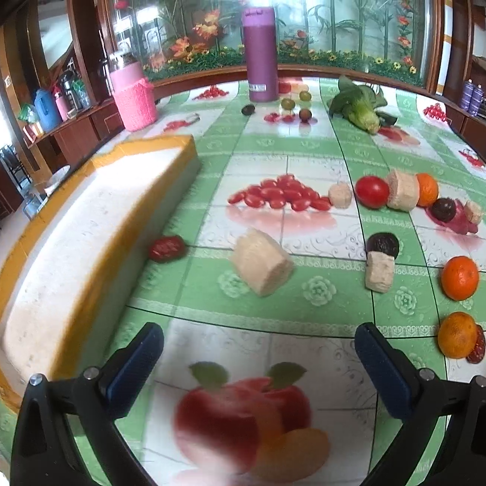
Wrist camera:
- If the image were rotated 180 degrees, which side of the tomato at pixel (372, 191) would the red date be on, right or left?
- right
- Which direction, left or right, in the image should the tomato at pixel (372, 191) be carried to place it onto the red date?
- left
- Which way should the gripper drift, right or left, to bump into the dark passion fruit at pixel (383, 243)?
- right
